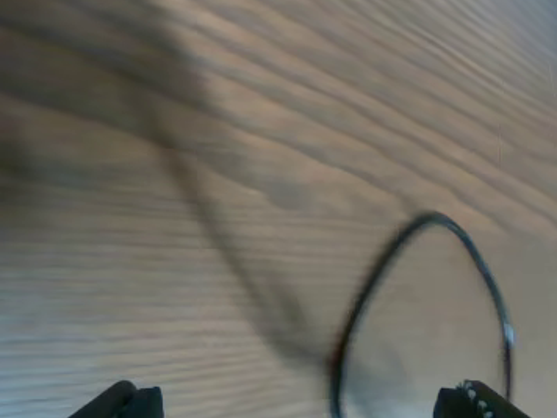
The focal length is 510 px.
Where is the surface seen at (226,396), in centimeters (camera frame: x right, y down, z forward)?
(-1.8, 6.6, 17.6)

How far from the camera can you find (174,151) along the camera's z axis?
6.44 inches

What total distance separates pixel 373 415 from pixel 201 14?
0.18 metres

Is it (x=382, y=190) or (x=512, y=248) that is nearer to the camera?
(x=382, y=190)

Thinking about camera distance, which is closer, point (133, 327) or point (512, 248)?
point (133, 327)

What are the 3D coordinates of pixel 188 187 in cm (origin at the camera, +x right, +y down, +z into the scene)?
(-2.9, -0.7, 16.6)

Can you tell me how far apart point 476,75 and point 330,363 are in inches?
7.07

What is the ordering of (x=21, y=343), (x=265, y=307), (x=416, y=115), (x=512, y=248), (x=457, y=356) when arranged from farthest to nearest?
(x=512, y=248), (x=457, y=356), (x=416, y=115), (x=265, y=307), (x=21, y=343)

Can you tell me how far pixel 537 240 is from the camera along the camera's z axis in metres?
0.34

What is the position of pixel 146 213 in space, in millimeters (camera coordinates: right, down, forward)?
(-40, 2, 157)

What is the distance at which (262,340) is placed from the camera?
0.610ft

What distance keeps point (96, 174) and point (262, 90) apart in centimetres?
6.8

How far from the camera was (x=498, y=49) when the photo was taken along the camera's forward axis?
0.978ft

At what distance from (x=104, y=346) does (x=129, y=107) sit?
0.07 m

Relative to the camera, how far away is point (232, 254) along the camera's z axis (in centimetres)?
17.8

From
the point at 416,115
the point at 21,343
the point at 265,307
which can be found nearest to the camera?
the point at 21,343

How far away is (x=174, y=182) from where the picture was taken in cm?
16.4

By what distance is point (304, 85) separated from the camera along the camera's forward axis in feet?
0.65

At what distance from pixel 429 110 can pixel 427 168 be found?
29 mm

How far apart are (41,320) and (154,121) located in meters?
0.07

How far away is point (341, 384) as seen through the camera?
0.21 meters

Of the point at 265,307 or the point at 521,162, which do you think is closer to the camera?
the point at 265,307

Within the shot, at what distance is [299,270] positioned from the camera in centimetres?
19.8
